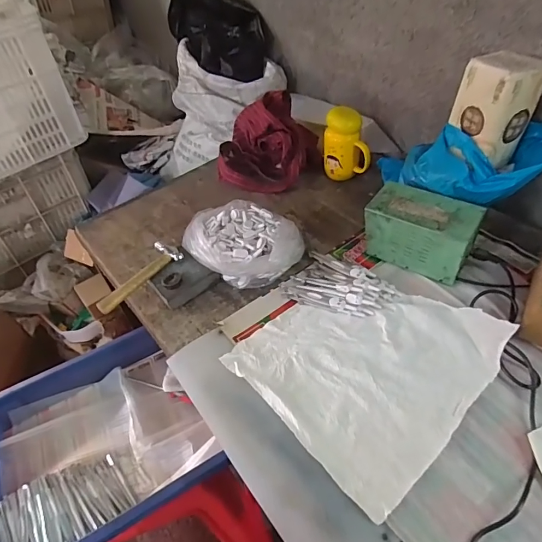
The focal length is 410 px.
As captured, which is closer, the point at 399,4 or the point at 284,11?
the point at 399,4

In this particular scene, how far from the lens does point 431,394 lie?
50.6 centimetres

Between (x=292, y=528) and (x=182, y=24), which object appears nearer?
(x=292, y=528)

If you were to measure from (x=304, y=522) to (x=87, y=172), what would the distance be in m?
1.128

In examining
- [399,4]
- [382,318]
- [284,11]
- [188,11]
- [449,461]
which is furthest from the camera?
[188,11]

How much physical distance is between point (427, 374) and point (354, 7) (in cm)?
67.0

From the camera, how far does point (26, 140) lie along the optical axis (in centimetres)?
97.7

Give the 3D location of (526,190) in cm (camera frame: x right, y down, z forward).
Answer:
(43.1, -13.6, 68.3)

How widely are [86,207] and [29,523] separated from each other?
2.781 feet

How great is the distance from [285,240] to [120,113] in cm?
97.0

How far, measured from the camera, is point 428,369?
52.9 cm

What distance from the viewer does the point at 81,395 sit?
0.716m

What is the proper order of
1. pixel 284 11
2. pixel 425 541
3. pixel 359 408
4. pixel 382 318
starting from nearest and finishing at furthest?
pixel 425 541, pixel 359 408, pixel 382 318, pixel 284 11

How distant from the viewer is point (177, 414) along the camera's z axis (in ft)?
2.203

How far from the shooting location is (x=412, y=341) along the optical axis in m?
0.559

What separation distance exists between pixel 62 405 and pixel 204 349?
1.064 feet

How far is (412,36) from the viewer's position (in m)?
0.703

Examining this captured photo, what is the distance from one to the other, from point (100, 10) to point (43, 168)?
30.42 inches

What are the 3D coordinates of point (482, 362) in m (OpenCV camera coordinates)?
(0.275, 0.119, 0.528)

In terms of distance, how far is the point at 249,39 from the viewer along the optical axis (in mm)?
959

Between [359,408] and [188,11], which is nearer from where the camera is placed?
[359,408]

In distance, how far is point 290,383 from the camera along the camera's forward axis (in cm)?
52.9

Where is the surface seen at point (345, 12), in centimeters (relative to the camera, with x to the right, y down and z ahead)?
(14.2, -49.6, 77.8)
